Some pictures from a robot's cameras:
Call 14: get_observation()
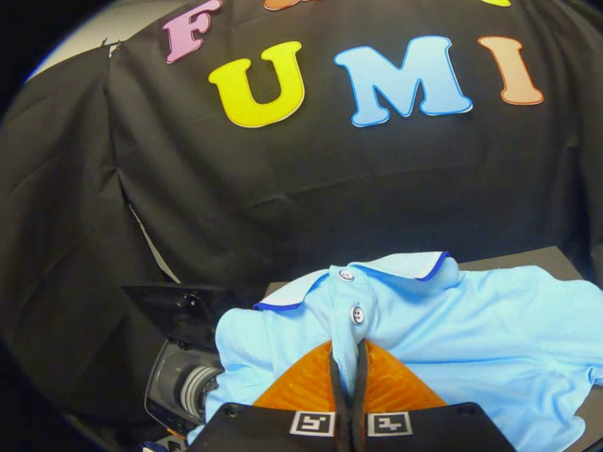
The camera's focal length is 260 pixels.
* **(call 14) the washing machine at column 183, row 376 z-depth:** 0.442 m
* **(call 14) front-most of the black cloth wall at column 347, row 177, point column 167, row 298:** Point column 167, row 298
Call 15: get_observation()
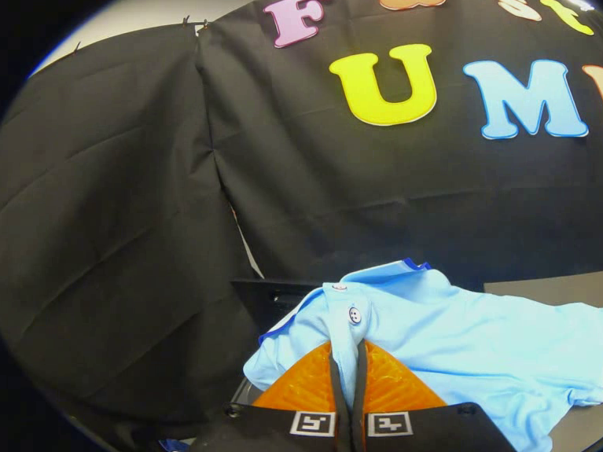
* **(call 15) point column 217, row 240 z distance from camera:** 0.857 m
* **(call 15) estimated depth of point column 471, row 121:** 0.576 m
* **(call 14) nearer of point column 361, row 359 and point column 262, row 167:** Point column 361, row 359
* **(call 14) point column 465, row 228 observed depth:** 0.722 m
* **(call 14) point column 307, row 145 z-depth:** 0.766 m
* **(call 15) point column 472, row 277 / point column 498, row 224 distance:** 0.259 m
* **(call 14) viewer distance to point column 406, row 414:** 0.055 m
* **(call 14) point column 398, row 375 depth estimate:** 0.087 m
